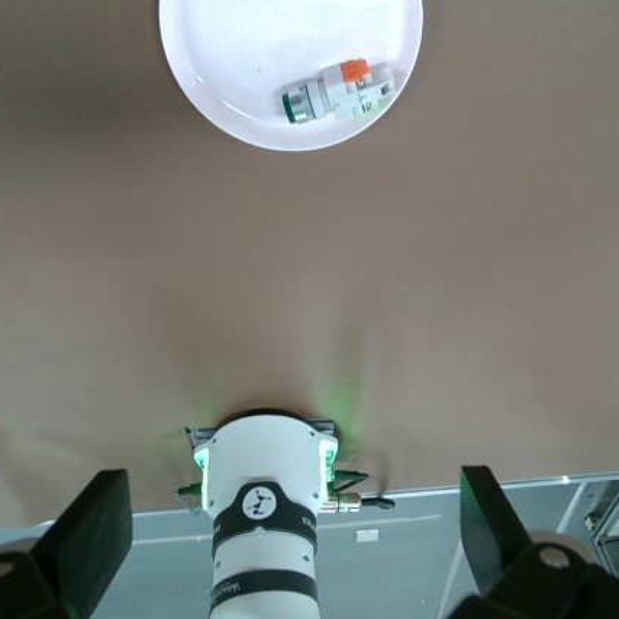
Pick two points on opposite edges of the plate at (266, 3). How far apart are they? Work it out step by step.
Real size: about 18.6 cm
Edge pixels: (161, 36), (421, 36)
Size in the image = 421 - 161 = 260 px
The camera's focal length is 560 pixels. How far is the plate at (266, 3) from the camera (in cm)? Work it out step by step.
Distance = focal length * real size / size in the image = 560 * 18.6 / 260 = 40.1 cm
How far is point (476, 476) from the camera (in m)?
0.139
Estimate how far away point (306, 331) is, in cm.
61.5
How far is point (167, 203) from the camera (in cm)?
49.7
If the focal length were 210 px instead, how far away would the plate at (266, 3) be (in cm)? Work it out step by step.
Distance = focal length * real size / size in the image = 210 * 18.6 / 260 = 15.0 cm
